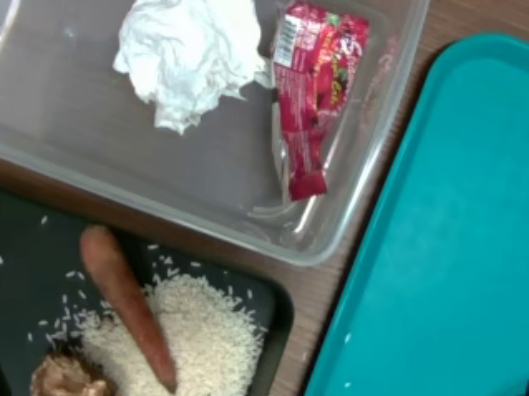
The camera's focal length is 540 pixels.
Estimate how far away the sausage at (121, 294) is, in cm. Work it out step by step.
True size ≈ 12.4 cm
Endpoints: (88, 228), (170, 391)
Size in pixels = √((170 - 88)² + (391 - 228)²) = 182 px
Depth = focal length × true size / size in pixels = 540 × 12.4 / 182 = 36.8 cm
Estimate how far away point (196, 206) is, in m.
0.386
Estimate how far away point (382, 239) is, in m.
0.392
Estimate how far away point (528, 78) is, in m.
0.398
